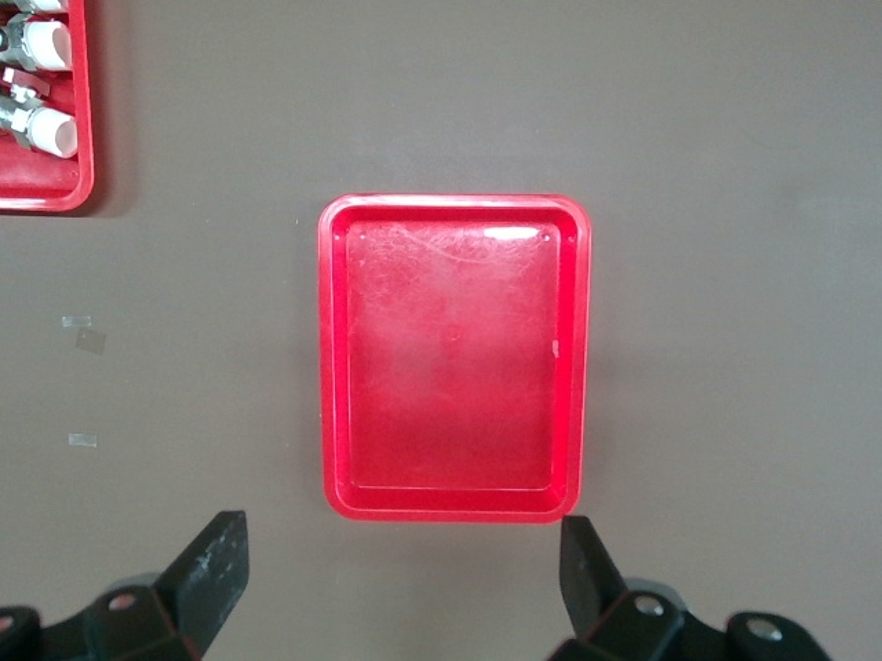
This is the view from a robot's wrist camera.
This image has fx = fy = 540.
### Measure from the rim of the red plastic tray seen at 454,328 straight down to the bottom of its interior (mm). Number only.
26

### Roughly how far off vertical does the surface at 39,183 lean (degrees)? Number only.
89

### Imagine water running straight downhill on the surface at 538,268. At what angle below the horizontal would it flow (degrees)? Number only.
0

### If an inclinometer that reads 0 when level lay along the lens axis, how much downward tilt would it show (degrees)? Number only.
83

